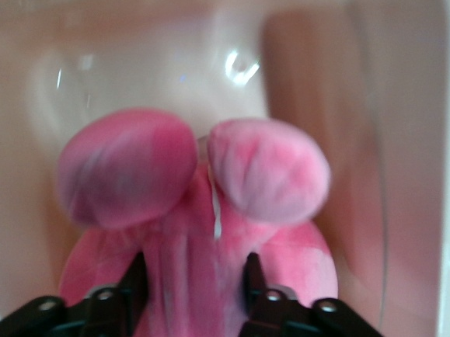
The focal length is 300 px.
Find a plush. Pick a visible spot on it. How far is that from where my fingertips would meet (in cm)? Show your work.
Where the fingertips would meet: pixel (199, 270), depth ~ 16.4 cm
Plush: pixel (264, 168), depth ~ 15.5 cm
Forward = object depth - fingertip depth = 15.5 - 16.4 = -0.9 cm
Right of the fingertips ~ 3.4 cm
Down from the fingertips ~ -5.6 cm
Total distance = sqrt(forward**2 + right**2 + down**2) = sqrt((-0.9)**2 + 3.4**2 + (-5.6)**2) = 6.6 cm
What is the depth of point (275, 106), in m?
0.24
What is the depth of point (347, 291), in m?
0.29
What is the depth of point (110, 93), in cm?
22.4
